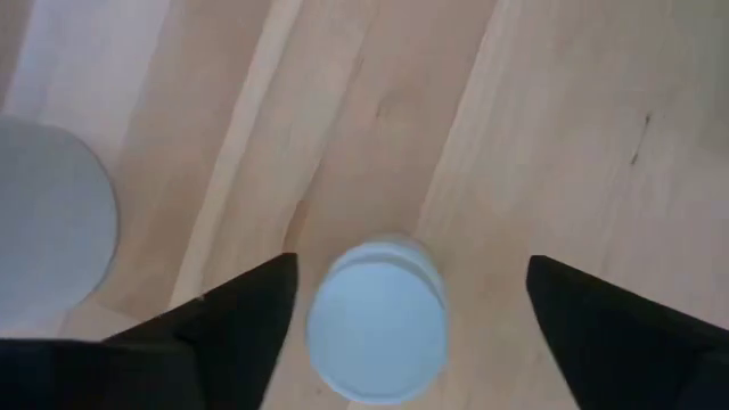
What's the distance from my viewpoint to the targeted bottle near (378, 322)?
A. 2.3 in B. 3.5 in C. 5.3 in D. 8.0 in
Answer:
B
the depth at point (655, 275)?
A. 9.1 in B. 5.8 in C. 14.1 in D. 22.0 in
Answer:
B
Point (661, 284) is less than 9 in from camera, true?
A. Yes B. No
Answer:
A
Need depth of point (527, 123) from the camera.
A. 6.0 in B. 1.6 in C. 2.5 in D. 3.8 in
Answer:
A
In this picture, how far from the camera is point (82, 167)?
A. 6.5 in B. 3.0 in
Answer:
A
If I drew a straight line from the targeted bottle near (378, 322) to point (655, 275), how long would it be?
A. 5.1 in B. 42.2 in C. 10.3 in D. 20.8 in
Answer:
A
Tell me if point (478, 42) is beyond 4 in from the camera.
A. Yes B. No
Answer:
A
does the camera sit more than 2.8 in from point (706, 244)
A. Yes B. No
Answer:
A
